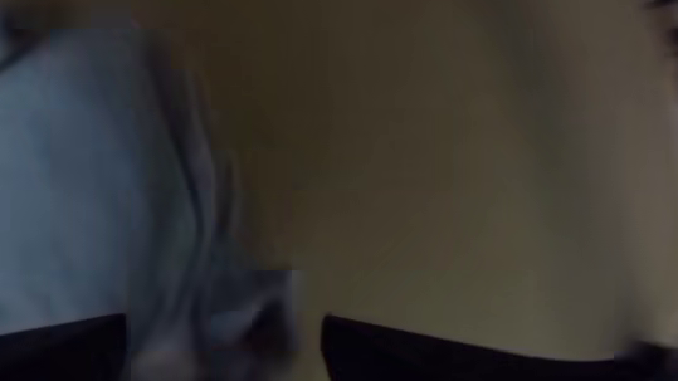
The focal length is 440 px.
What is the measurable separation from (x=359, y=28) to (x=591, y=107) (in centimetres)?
25.9

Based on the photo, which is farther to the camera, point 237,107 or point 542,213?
point 542,213

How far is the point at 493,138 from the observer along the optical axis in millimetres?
286

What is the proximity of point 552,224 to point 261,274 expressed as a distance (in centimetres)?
23.7

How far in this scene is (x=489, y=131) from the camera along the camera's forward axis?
0.284 meters

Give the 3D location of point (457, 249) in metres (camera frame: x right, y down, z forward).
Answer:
(0.076, 0.036, 0.267)

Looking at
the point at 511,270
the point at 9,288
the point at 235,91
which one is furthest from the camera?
the point at 511,270

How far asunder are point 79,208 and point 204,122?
0.232ft

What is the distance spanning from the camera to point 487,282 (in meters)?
0.280

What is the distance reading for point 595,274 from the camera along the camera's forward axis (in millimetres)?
353

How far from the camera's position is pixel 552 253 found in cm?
31.6

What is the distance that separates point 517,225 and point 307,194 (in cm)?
16.5

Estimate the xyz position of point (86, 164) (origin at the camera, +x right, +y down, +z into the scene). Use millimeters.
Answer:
(-109, -13, 167)

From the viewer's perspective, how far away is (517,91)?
0.990 ft

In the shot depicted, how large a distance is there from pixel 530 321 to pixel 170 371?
260mm

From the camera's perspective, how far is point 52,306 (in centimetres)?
16.0

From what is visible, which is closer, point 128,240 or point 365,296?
point 128,240

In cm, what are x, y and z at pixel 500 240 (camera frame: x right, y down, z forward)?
(11.3, 3.3, 28.6)

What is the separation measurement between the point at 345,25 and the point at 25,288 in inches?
8.50

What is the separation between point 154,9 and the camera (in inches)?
7.43

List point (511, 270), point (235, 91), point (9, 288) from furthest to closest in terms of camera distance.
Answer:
point (511, 270), point (235, 91), point (9, 288)

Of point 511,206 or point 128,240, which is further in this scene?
point 511,206

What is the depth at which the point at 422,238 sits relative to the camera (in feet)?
0.836
